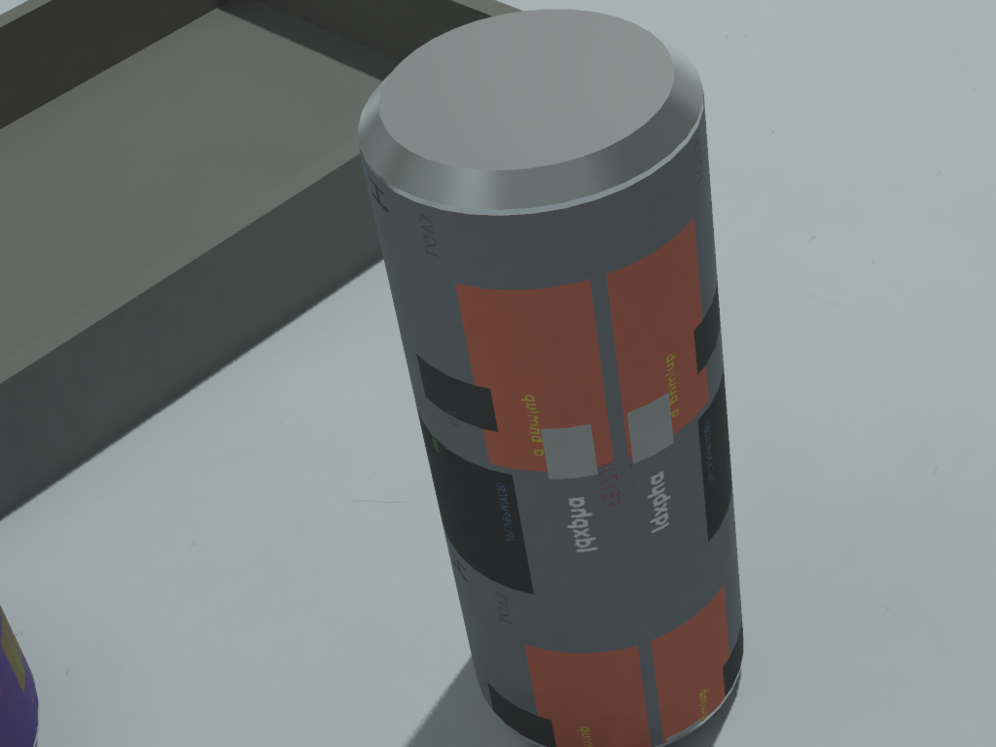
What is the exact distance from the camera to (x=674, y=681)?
0.327 m

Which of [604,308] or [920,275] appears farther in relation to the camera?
[920,275]

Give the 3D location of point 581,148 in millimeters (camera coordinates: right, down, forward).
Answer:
(12, -32, 258)

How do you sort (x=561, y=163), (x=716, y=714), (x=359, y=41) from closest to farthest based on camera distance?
(x=561, y=163), (x=716, y=714), (x=359, y=41)

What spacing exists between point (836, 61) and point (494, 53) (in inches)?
10.07

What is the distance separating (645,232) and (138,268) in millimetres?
244

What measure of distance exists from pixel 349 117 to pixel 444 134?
0.859 ft

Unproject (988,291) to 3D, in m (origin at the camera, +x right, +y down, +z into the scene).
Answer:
(0.117, -0.020, 0.430)

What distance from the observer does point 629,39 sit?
279 mm

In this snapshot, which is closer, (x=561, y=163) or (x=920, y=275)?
(x=561, y=163)

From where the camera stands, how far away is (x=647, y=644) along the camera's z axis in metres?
0.318

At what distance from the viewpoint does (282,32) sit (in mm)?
566

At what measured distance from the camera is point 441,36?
288mm

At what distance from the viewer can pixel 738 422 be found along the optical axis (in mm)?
407

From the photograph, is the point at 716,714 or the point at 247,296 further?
the point at 247,296

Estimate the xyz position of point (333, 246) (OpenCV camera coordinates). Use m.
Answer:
(-0.042, -0.032, 0.459)

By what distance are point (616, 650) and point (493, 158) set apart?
0.101 meters

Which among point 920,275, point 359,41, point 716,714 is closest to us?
point 716,714

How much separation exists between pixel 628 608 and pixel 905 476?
0.102 meters

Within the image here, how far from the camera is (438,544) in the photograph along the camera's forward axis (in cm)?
39.1

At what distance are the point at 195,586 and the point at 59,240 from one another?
0.469ft

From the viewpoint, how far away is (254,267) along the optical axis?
443 millimetres

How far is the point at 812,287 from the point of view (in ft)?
1.443
